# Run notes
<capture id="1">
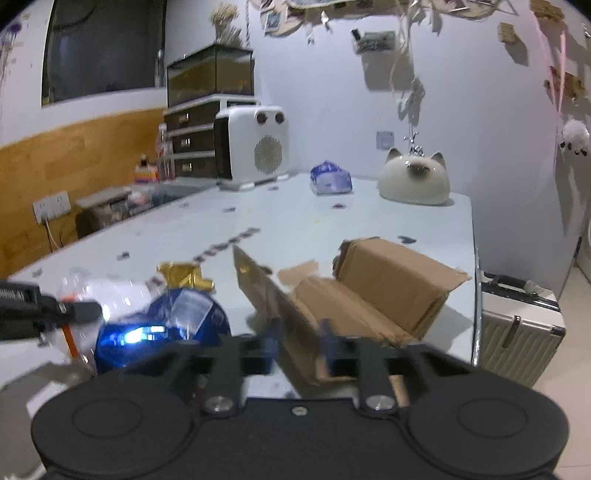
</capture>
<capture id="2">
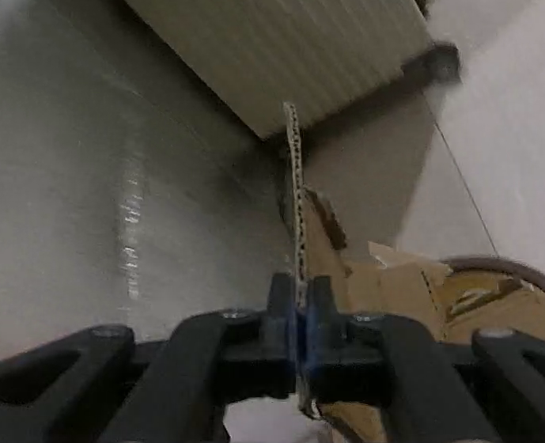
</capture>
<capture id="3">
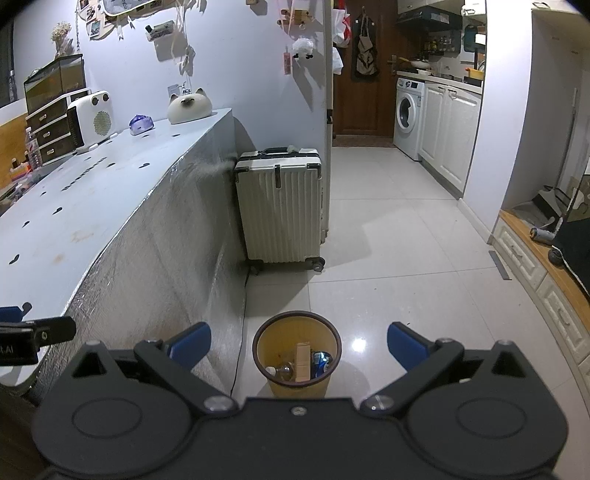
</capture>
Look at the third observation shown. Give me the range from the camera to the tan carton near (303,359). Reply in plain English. From the lens, the tan carton near (303,359) is about 28.7 inches away.
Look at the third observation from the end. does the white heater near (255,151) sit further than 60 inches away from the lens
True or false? false
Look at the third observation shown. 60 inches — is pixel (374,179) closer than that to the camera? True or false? false
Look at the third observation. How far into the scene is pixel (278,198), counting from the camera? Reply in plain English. The distance from the camera to pixel (278,198) is 42.5 inches.
